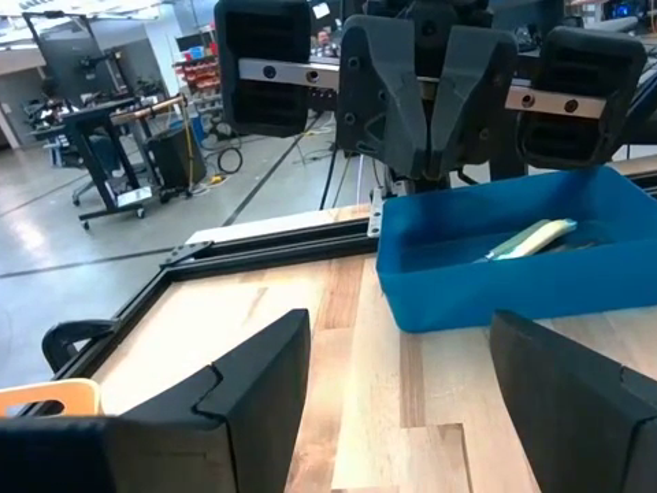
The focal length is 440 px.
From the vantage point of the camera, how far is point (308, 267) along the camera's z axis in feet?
1.852

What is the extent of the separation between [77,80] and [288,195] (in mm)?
1876

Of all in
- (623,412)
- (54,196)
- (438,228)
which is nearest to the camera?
(623,412)

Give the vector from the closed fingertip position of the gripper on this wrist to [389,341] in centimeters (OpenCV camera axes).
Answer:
(3.7, 6.5, 28.6)

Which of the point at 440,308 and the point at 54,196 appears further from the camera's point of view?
the point at 54,196

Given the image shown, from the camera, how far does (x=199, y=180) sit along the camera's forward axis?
4514 mm

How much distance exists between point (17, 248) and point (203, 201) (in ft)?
5.269

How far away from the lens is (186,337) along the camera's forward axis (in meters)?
0.487

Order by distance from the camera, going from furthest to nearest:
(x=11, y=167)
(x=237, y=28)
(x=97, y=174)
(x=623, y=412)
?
(x=11, y=167), (x=97, y=174), (x=237, y=28), (x=623, y=412)

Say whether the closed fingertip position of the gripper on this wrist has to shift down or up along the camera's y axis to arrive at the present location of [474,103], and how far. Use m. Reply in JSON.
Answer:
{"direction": "up", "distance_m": 0.082}

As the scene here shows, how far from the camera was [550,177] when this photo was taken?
1.532ft

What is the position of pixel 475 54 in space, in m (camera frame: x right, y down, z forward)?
(0.060, -0.078, 0.176)

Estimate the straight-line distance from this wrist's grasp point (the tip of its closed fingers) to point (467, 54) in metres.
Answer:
0.125

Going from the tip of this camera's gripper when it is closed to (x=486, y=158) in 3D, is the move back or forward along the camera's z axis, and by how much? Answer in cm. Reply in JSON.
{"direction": "forward", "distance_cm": 9.2}

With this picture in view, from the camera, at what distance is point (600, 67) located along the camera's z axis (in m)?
0.192

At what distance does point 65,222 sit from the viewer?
430.1 cm

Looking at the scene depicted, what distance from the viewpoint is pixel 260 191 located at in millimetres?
3902

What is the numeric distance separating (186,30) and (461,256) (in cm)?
545.9

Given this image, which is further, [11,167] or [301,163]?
[11,167]

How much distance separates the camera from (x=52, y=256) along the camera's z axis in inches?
140.12

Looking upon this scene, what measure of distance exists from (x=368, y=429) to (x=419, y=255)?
9.87 inches

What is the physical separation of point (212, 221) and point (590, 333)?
333.7 cm

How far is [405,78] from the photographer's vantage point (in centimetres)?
17.2

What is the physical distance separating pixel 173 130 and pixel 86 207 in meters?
1.159

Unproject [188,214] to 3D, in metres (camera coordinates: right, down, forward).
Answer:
(-1.146, -0.265, 3.744)

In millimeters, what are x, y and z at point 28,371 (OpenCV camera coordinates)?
(-1402, 587, 2161)

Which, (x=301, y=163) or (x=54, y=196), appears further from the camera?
(x=54, y=196)
